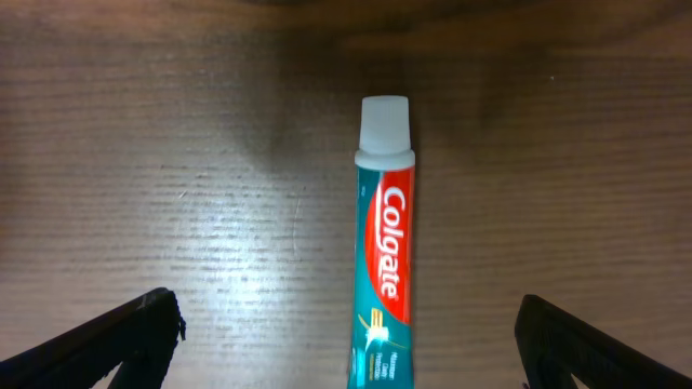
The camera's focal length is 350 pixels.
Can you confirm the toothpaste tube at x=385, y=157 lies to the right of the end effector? Yes
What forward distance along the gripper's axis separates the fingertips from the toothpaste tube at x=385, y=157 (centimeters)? Something like 4.4 centimeters.
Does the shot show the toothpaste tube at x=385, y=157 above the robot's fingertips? Yes.
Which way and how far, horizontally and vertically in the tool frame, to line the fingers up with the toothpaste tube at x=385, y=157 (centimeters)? It's 1.5 centimeters right and 3.2 centimeters up in the gripper's frame.
